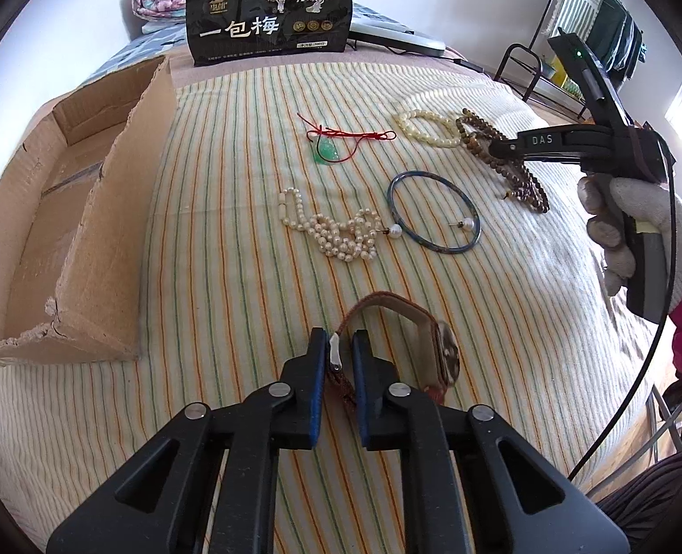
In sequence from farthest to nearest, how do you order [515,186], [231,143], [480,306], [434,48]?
1. [434,48]
2. [515,186]
3. [231,143]
4. [480,306]

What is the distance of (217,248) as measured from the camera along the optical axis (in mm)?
138

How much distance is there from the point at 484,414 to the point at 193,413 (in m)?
0.082

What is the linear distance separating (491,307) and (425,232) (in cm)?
6.3

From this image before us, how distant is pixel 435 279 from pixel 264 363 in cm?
10.1

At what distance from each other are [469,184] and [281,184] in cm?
14.5

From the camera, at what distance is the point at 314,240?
0.489 feet

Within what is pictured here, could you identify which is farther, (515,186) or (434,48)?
(434,48)

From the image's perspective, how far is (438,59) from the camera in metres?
0.364

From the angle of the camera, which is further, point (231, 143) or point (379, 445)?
point (231, 143)

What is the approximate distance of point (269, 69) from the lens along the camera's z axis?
0.242m

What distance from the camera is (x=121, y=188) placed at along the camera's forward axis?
0.308 ft

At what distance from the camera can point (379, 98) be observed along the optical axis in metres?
0.232

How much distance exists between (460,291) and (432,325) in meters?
0.038

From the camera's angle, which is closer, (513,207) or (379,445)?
(379,445)

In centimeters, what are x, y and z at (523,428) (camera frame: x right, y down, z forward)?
(10.6, 8.9, 11.3)

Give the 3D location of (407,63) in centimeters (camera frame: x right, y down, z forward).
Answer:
(10.5, -33.0, 31.8)

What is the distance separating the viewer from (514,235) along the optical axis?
0.573 feet

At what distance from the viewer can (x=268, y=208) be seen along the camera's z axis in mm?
154

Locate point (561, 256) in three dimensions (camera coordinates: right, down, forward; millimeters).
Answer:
(187, -15, 175)

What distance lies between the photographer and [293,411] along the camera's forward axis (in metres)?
0.071

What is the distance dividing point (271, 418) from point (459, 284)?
0.126 m

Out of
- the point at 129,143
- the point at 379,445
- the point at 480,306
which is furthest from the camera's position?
the point at 480,306
